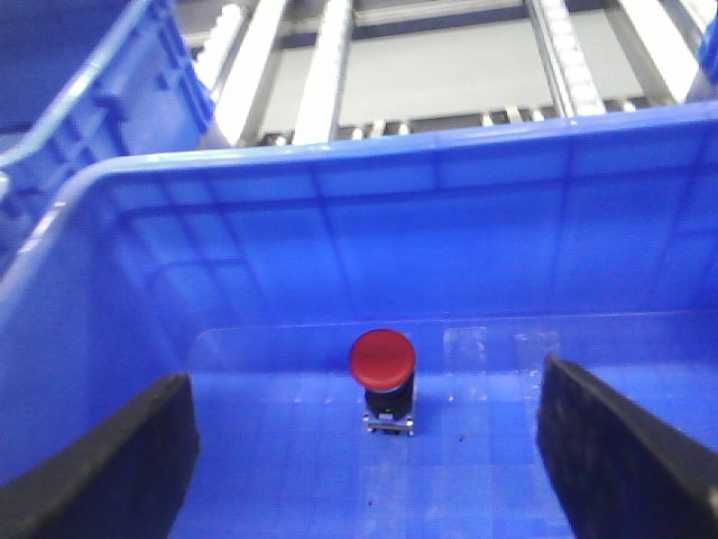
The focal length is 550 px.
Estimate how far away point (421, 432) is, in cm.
34.8
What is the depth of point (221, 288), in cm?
38.9
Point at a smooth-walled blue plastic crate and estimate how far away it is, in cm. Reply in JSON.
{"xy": [509, 246], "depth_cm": 33.8}
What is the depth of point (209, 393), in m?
0.391
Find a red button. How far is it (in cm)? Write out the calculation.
Pixel: (383, 358)
Edges: (350, 359), (414, 359)
Apparent size = 414 − 350 = 64 px
True size ≈ 3.6 cm
Distance from the camera = focal length × true size ÷ apparent size = 550 × 3.6 ÷ 64 = 30.9 cm
